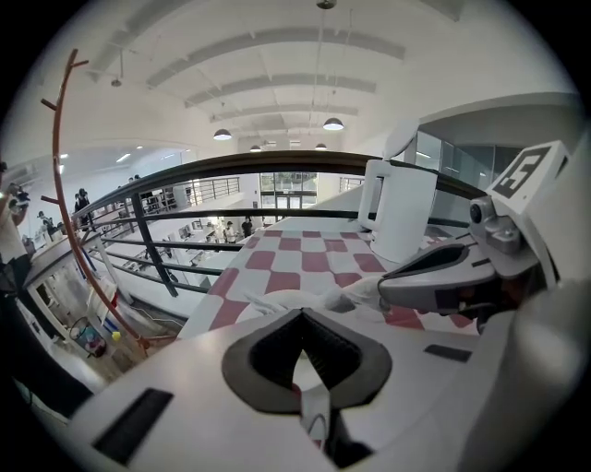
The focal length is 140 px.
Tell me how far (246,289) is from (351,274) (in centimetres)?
22.3

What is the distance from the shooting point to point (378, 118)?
2.786 m

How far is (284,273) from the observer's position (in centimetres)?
29.7

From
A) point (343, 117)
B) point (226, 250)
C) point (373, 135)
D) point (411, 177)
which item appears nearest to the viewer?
point (411, 177)

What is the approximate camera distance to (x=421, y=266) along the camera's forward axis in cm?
11.0

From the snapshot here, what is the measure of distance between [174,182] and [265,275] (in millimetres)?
654

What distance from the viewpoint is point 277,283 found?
0.878ft

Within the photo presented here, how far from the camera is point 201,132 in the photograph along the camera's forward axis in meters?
3.727

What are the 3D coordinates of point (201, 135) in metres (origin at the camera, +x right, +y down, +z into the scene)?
(-3.513, -3.803, 3.781)

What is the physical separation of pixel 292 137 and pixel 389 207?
704.2 centimetres

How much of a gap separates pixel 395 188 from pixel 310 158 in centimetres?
30.6

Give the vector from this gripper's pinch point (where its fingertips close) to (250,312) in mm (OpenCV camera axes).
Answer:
(-80, 62, 83)

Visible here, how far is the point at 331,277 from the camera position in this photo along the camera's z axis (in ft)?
0.925

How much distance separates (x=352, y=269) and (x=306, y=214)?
331mm

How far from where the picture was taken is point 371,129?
3262 mm

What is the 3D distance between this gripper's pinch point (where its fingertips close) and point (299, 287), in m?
0.155

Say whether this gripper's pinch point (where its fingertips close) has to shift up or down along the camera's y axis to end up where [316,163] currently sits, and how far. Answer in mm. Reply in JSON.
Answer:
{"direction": "up", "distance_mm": 323}

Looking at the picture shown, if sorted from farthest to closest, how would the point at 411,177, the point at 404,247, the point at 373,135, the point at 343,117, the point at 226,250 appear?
the point at 343,117, the point at 373,135, the point at 226,250, the point at 404,247, the point at 411,177

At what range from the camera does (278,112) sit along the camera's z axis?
3.920 meters

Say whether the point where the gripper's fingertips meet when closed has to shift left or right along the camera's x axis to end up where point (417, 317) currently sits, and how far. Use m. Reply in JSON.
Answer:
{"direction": "right", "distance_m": 0.198}

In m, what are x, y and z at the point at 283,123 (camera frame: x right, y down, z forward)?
(-0.605, -4.784, 4.749)

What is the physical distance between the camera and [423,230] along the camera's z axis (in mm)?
281

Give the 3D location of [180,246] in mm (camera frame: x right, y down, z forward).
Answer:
(-683, 48, 669)

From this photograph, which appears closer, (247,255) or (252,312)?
(252,312)

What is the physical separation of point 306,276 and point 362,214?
0.216m

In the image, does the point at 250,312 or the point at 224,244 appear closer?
the point at 250,312

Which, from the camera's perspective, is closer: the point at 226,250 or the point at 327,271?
the point at 327,271
